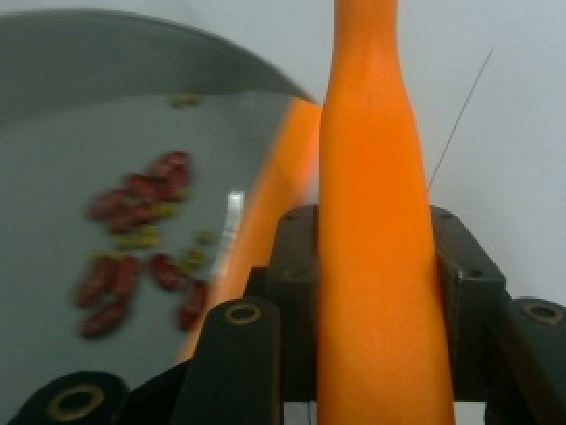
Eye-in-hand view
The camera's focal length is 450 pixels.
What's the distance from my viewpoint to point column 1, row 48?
176mm.
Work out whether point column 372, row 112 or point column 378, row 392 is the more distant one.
Point column 372, row 112.
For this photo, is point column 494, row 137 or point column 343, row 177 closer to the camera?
Point column 343, row 177.
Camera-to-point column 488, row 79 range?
195mm.
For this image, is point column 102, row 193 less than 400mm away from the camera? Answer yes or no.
Yes.
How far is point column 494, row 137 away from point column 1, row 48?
193mm.
